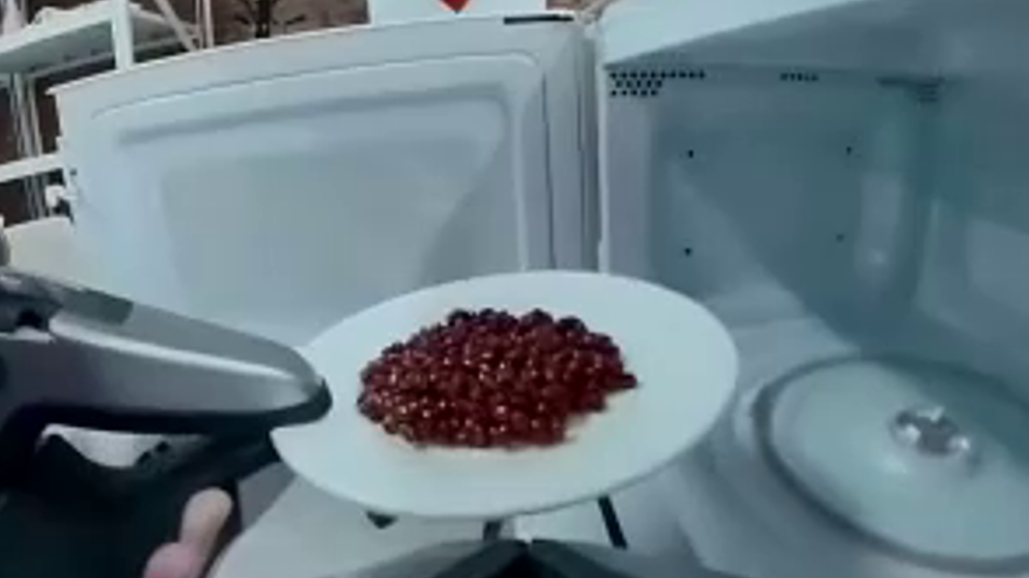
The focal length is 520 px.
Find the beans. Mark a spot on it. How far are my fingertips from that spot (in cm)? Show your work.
Where the fingertips would meet: at (490, 526), depth ≈ 10.7 cm
Beans: at (498, 373), depth ≈ 14.9 cm
Ahead = object depth - fingertip depth = 14.9 - 10.7 = 4.2 cm
Right of the fingertips ≈ 0.0 cm
Down from the fingertips ≈ -2.6 cm
Total distance = √(ahead² + right² + down²) = √(4.2² + 0.0² + (-2.6)²) = 4.9 cm
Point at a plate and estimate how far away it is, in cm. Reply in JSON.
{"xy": [631, 415], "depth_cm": 13.5}
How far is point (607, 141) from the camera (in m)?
0.27
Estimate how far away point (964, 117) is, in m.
0.27
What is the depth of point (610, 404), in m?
0.14
